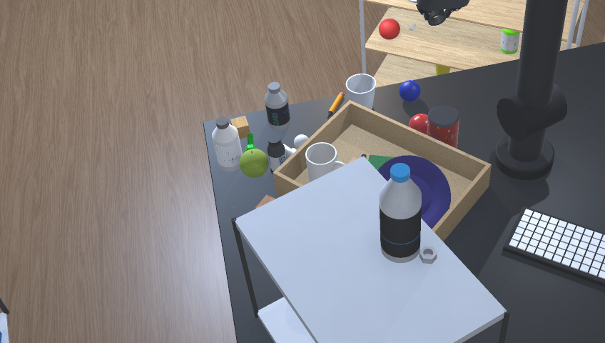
which is nearer, the cup at (362, 89) or the spot at (62, 294) -> cup at (362, 89)
Does the mug at (319, 156) appear closer to the camera than the spot at (250, 285) in this picture? -> No
Say the depth of the block at (241, 126). Measure in meters. Leave out the unit. -> 1.99
Tell me how far it is between the mug at (319, 156) and the cup at (362, 89). Measure in meters. Leave out the unit. -> 0.27
What's the z-distance of the spot at (229, 309) from the camera? Measure in meters. Leave out the unit. -> 2.55
